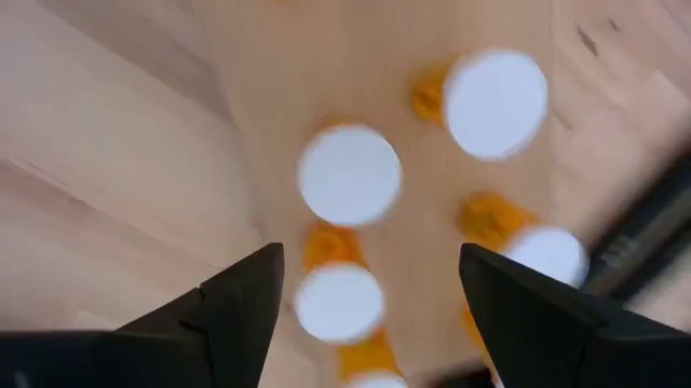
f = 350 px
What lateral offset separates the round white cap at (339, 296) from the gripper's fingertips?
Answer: My estimate is 1.2 centimetres left.
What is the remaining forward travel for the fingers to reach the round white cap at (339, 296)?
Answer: About 5.0 centimetres along the axis.
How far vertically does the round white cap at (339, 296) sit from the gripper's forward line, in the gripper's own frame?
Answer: 5.3 centimetres down relative to the gripper axis.
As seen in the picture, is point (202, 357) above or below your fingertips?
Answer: Point (202, 357) appears below the fingertips in the picture.
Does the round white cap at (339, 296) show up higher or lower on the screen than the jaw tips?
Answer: In the picture, the round white cap at (339, 296) appears lower than the jaw tips.
